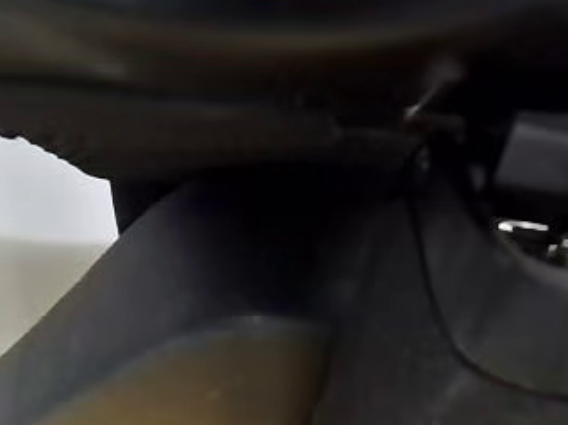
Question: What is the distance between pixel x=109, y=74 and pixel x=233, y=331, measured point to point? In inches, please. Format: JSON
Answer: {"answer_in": 1.7}

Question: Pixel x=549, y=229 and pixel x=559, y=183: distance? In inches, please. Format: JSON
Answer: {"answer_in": 0.3}

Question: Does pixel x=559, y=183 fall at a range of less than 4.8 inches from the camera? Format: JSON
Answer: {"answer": true}

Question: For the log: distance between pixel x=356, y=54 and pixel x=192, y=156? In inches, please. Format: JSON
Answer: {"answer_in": 1.2}

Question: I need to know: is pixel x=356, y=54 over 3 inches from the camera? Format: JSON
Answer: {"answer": false}

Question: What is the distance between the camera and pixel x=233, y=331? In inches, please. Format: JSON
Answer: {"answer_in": 3.4}

